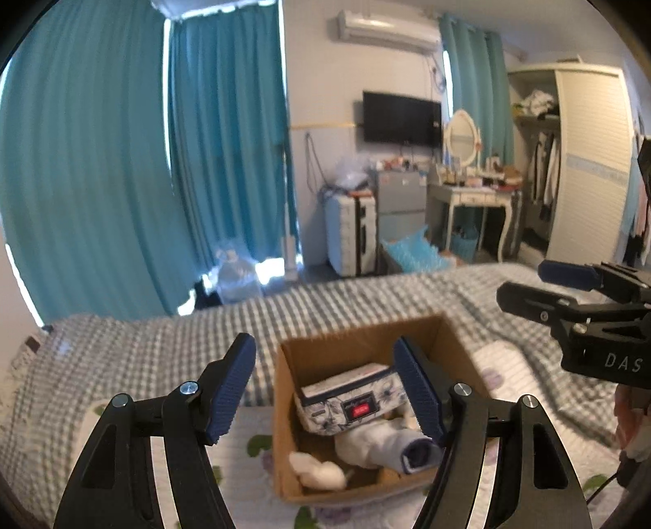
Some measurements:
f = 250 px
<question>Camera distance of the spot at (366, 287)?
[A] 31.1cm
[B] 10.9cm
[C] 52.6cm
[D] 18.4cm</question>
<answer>C</answer>
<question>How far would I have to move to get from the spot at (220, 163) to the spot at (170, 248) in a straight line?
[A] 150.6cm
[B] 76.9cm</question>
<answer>B</answer>
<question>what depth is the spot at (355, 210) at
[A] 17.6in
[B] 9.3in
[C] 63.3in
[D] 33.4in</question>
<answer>C</answer>
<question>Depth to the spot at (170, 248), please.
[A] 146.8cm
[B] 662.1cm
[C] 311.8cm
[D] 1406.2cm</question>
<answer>A</answer>
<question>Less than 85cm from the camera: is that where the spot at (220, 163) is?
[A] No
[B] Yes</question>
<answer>A</answer>
